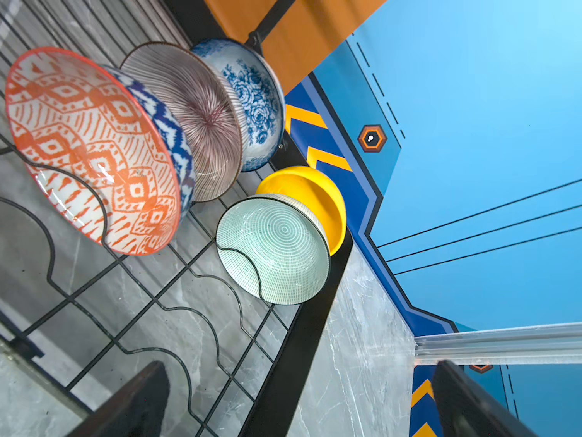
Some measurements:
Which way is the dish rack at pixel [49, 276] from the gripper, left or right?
Left for the dish rack at pixel [49, 276].

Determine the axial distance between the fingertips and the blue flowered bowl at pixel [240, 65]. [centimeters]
About 25.4 centimeters along the axis.

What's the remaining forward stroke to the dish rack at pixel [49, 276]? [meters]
0.084 meters forward.

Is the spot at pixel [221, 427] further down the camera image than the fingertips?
Yes.

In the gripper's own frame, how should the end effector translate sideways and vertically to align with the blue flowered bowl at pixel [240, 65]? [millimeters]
The gripper should go 64 millimeters left and 104 millimeters up.

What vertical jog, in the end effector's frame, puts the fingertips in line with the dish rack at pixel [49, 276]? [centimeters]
The gripper's vertical error to the dish rack at pixel [49, 276], expressed in its own frame, is 2.2 centimeters down.

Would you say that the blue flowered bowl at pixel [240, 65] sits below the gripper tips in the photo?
No.

